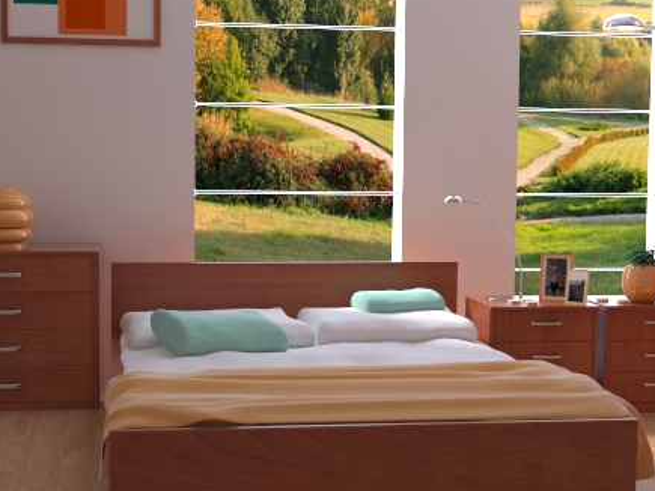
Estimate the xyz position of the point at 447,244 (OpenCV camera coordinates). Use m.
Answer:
(0.52, 0.00, 5.81)

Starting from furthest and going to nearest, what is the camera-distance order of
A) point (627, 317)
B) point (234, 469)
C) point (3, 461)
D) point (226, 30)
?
point (226, 30) > point (627, 317) > point (3, 461) > point (234, 469)

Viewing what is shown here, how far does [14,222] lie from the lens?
17.0ft

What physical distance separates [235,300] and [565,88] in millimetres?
3156

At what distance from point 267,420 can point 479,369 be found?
909mm

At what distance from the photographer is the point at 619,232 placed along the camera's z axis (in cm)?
780

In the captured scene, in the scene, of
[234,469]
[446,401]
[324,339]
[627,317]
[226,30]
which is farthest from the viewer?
[226,30]

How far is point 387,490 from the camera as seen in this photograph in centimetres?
354

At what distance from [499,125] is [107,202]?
1.71m

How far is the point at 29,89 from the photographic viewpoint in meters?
5.49

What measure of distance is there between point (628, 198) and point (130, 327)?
3.83 m

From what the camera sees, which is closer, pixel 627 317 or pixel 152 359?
pixel 152 359

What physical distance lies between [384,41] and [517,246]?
4.70 feet

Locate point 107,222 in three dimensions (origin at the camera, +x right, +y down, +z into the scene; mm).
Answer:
(-917, -97, 5576)

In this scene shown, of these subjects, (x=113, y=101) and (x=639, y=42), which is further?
(x=639, y=42)

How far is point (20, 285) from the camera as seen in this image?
16.9 ft

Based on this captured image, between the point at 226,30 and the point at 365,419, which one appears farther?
the point at 226,30

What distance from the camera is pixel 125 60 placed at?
18.2ft

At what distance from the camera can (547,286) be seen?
5.32 m

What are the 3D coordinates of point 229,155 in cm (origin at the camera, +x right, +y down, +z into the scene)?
(-56, -52, 771)

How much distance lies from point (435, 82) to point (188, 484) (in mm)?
2771

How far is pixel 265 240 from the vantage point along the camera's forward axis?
7.79m

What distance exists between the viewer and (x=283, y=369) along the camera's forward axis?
412 cm
